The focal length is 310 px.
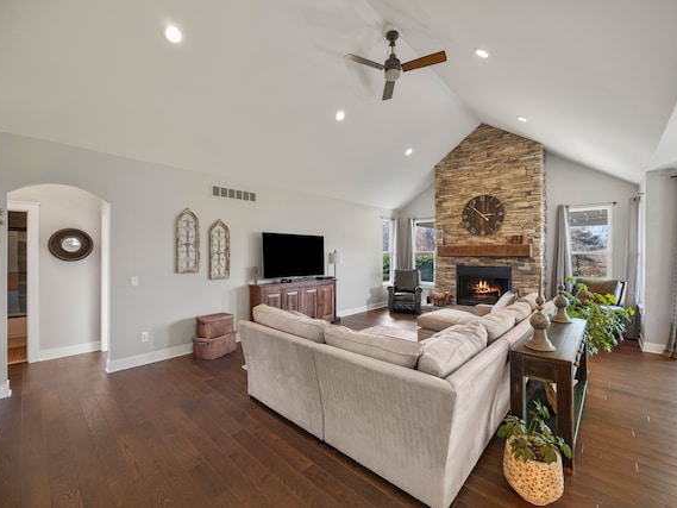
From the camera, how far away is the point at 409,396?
63.5 inches

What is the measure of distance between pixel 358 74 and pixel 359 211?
3.54 m

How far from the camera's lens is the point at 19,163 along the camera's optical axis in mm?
3200

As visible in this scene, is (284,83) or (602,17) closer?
(602,17)

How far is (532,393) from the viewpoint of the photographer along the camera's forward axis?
2.71 m

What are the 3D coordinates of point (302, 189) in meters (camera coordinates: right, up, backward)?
(-0.67, 1.22, -5.84)

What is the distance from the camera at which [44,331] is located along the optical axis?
13.7 ft

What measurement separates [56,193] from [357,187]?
485cm

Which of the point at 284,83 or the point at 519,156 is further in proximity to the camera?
the point at 519,156

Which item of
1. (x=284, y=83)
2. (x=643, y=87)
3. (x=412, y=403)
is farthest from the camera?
(x=284, y=83)

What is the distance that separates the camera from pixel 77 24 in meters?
2.57

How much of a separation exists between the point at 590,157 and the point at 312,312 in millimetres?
5256

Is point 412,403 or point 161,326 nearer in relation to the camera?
point 412,403

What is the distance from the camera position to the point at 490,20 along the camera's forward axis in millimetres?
2351

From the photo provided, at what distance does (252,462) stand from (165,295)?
113 inches

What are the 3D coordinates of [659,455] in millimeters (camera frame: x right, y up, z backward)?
(2240, -1399, -2077)

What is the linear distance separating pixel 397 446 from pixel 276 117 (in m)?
3.97

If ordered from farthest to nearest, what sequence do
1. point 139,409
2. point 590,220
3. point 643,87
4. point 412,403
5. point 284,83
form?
point 590,220
point 284,83
point 139,409
point 643,87
point 412,403

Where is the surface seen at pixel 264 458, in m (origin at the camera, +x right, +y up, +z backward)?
(-0.50, -1.41, -2.12)

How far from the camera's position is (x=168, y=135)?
3.80m

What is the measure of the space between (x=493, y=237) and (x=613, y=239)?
6.45 ft

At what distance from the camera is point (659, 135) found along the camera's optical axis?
279cm

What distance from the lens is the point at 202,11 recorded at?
2.78m
